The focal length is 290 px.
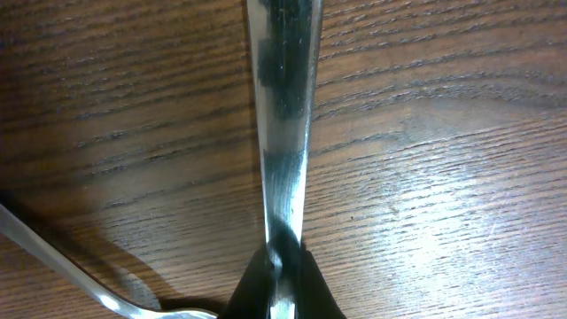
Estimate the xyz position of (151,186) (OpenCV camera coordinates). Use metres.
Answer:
(-0.040, 0.009, 0.087)

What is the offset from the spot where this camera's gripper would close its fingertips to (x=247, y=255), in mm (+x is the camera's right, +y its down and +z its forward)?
(-11, -2, 1)

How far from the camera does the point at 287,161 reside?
8.5 cm

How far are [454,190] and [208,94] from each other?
0.261ft

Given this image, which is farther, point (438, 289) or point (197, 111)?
point (438, 289)

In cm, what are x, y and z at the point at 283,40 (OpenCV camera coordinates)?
(0.1, -3.0, 7.4)

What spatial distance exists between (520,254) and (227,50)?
0.381 ft

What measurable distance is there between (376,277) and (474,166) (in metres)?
0.049

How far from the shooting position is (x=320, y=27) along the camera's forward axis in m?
0.073

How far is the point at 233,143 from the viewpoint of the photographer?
83mm

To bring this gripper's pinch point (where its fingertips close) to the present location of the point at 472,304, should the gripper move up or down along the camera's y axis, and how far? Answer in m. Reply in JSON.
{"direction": "down", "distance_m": 0.019}

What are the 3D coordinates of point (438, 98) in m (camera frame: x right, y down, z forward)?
(0.044, -0.017, 0.080)

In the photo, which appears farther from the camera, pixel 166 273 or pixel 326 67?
pixel 166 273

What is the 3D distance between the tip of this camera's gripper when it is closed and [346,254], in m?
0.022

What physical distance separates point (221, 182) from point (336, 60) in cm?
4.8

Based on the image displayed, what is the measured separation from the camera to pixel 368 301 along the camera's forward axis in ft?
0.338

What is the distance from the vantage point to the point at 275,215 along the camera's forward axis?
0.090 metres

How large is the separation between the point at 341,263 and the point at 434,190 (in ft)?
0.126

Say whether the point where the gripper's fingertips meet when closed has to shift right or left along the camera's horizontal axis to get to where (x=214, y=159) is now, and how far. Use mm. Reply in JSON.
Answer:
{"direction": "left", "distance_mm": 19}

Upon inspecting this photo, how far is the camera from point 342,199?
0.294 feet

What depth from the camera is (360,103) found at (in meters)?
0.080

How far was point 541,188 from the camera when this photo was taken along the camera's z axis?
8.9 centimetres

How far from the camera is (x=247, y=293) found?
0.210ft
